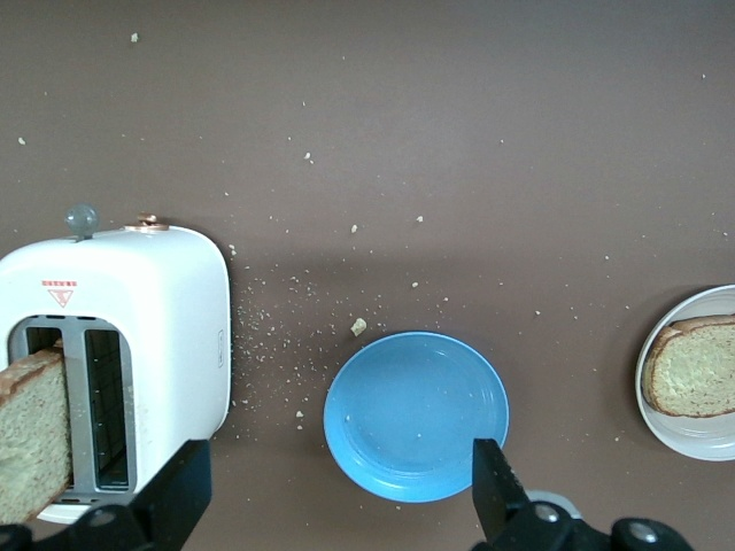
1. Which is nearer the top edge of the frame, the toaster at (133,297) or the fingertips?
The toaster at (133,297).
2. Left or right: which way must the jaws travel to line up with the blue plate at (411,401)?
Right.
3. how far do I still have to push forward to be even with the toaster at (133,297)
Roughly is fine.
15 centimeters.
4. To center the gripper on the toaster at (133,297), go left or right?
Left.
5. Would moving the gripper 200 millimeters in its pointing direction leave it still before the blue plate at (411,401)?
Yes.
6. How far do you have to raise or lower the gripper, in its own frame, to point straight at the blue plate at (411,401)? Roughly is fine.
10 centimeters down.
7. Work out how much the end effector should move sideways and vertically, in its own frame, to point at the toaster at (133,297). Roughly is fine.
16 centimeters left, 4 centimeters up.
